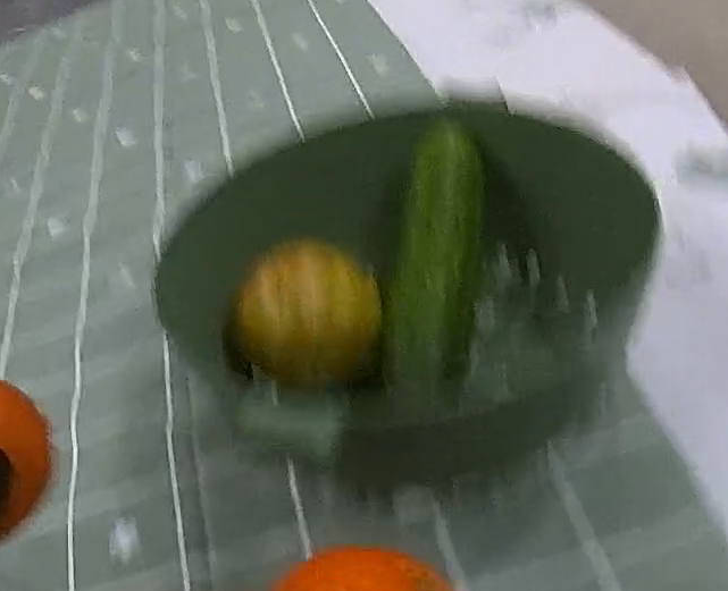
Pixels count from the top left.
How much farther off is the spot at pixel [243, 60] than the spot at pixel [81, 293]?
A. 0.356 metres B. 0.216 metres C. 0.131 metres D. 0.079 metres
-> B
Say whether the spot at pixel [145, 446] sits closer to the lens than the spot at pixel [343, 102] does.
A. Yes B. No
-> A
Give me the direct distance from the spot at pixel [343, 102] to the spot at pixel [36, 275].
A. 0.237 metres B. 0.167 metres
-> A
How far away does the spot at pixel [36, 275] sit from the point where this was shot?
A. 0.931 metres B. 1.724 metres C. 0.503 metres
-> C
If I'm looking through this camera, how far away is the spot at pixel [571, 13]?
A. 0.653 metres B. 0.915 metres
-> A
